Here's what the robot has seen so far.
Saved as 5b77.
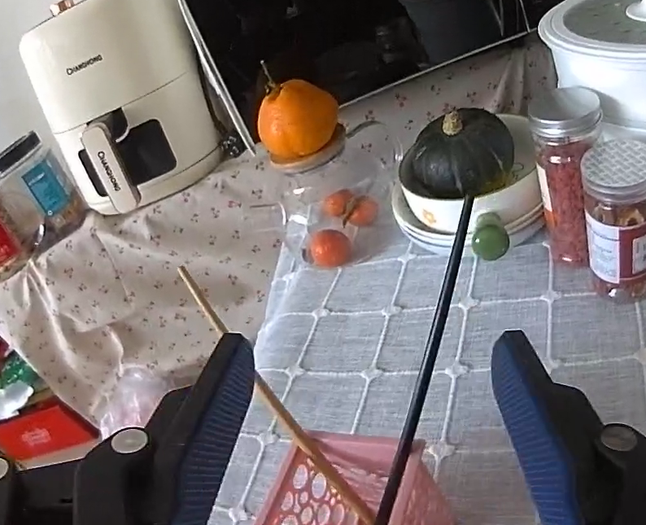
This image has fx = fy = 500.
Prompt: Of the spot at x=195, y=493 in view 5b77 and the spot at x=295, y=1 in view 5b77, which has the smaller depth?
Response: The spot at x=195, y=493 in view 5b77.

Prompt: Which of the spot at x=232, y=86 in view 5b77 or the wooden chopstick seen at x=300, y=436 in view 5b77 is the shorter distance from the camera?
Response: The wooden chopstick seen at x=300, y=436 in view 5b77.

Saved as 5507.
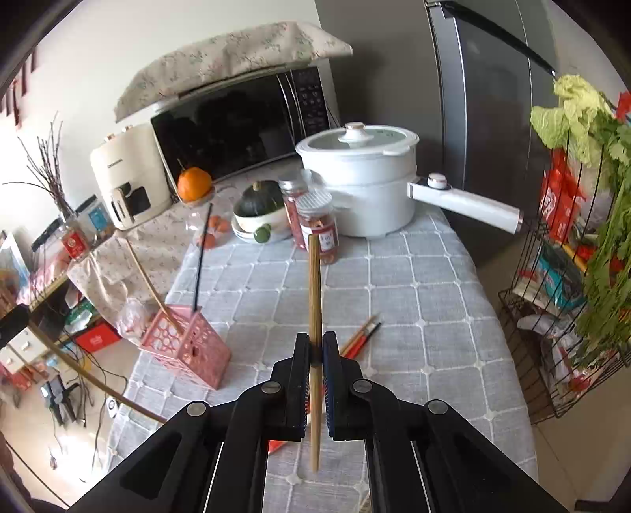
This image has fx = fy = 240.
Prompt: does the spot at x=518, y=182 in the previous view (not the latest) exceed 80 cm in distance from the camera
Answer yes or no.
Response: No.

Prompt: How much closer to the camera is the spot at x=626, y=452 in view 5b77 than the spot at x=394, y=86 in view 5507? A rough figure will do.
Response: 41 cm.

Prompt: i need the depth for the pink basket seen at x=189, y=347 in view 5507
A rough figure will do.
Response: Roughly 25 cm.

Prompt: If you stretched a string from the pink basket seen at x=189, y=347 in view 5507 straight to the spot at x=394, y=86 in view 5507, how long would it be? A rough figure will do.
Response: Roughly 74 cm.

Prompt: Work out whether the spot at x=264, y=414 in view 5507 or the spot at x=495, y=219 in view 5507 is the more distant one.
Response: The spot at x=495, y=219 in view 5507.

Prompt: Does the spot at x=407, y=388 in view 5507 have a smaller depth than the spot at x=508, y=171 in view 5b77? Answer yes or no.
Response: Yes.

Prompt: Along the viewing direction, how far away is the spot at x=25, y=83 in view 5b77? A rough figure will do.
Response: Roughly 76 cm.

